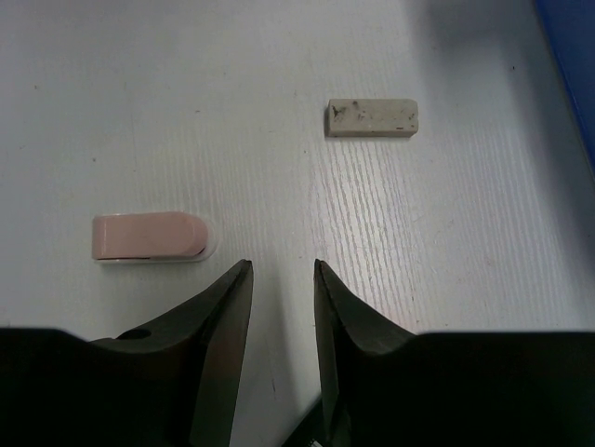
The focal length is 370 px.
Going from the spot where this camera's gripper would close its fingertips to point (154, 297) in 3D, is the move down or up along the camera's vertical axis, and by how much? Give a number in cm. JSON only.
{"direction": "down", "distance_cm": 2.4}

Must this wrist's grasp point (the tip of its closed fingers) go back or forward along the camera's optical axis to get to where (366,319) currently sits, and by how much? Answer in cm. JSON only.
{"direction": "back", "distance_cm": 6.3}

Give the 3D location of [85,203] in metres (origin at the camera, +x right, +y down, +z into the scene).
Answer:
(-0.128, -0.015, 0.219)

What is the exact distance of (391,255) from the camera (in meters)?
0.221

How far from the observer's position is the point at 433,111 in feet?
0.760

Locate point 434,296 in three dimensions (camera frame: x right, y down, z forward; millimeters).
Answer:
(83, 41, 219)

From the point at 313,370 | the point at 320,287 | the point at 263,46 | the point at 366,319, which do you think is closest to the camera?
the point at 366,319

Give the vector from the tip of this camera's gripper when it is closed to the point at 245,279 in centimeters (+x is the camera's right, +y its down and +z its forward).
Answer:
(-1.2, 0.2, -1.8)

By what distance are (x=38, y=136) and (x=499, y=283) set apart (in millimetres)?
298

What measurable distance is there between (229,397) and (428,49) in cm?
23.6

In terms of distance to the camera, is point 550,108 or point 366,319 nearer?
point 366,319

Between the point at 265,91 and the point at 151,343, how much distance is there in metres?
0.195

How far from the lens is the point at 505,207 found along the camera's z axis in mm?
226

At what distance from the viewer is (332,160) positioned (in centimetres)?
22.6

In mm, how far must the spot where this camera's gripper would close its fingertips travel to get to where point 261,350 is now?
84

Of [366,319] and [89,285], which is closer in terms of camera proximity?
[366,319]

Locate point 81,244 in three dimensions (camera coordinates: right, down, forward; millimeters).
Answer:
(-129, 9, 216)

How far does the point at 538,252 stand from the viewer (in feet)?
0.735

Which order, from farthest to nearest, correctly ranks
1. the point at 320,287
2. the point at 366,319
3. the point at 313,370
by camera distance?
1. the point at 313,370
2. the point at 320,287
3. the point at 366,319

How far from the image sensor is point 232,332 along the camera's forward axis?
0.108 m

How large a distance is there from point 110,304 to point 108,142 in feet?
0.323

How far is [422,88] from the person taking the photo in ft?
0.764

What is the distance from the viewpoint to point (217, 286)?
11.2 centimetres

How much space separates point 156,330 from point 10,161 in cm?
21.3

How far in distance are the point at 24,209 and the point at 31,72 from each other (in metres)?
0.088

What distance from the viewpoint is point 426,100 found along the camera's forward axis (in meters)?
0.232

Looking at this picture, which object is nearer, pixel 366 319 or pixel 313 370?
pixel 366 319
